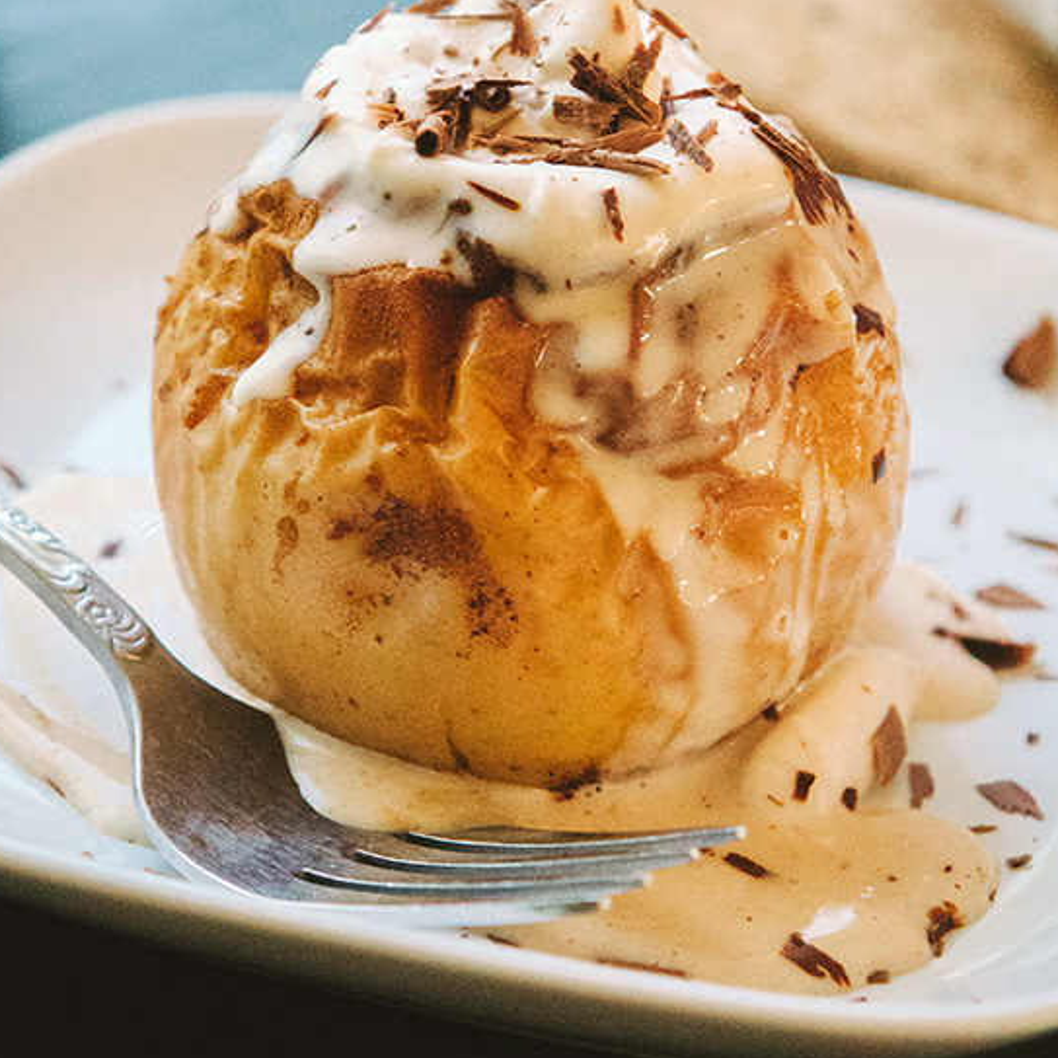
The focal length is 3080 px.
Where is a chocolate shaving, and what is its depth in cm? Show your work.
Location: (571, 154)
Opposite edges: (488, 143), (669, 168)
Size in pixels = √((669 − 488)² + (168 − 143)²) = 183 px
Actual size ≈ 1.7 cm
Depth = focal length × actual size / size in pixels = 3080 × 1.7 / 183 = 28.6 cm
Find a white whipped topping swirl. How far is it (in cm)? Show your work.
Location: (571, 213)
Opposite edges: (326, 55), (811, 359)
Size in pixels = √((811 − 326)² + (359 − 55)²) = 572 px
Actual size ≈ 5.4 cm
Depth = focal length × actual size / size in pixels = 3080 × 5.4 / 572 = 29.1 cm
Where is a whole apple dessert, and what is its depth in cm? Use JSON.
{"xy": [529, 394], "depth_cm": 28.7}
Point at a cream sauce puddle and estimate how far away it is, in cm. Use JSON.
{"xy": [690, 918], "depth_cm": 27.6}
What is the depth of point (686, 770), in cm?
29.6
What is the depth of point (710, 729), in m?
0.294
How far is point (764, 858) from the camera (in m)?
0.283
